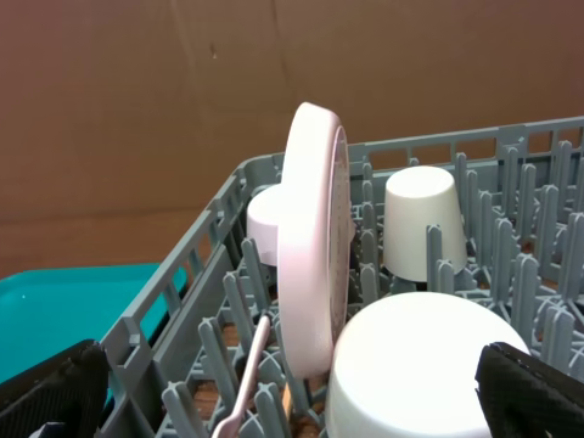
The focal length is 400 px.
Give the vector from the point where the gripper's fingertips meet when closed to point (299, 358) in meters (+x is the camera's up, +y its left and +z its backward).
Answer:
(-0.037, -0.004, -0.107)

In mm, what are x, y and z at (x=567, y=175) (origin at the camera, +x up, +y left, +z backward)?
(48, -308, -436)

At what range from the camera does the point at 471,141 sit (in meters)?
0.495

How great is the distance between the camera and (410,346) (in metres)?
0.200

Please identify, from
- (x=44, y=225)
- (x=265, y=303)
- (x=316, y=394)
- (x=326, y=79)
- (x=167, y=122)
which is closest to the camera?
(x=316, y=394)

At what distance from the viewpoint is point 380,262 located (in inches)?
15.36

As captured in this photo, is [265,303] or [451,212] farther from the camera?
[265,303]

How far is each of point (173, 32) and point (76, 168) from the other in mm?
325

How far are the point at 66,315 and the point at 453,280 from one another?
42.5 centimetres

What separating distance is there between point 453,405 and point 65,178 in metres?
0.771

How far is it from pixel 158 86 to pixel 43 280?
0.330m

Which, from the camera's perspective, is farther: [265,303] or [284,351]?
[265,303]

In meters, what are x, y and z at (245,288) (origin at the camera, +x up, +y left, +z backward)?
(-0.072, 0.048, -0.406)

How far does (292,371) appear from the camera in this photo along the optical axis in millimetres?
207

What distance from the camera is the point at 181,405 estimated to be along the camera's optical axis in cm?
23.8

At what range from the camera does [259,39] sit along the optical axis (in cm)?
55.7

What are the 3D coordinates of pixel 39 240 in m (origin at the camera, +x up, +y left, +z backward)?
(-0.038, 0.453, -0.703)

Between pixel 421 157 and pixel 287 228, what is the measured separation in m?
0.383

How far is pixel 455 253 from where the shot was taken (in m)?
0.335

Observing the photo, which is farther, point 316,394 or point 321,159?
point 316,394

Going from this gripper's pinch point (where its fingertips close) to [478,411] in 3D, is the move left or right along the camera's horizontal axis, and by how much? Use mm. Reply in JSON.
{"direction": "right", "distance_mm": 79}

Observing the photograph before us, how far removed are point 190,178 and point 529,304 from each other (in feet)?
1.802

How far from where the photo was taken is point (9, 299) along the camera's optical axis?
518mm

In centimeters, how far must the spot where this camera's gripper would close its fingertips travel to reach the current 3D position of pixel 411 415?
10.6

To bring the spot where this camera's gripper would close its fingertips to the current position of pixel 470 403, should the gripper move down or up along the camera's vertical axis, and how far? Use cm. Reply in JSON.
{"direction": "down", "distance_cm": 4.5}

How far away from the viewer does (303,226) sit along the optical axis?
19.8cm

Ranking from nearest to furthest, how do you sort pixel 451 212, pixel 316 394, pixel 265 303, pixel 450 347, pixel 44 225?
pixel 450 347 < pixel 316 394 < pixel 451 212 < pixel 265 303 < pixel 44 225
